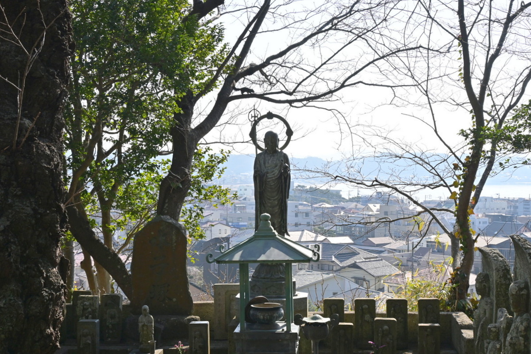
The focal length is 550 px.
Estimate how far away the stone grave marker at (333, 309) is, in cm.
762.9
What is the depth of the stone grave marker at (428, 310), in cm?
778.5
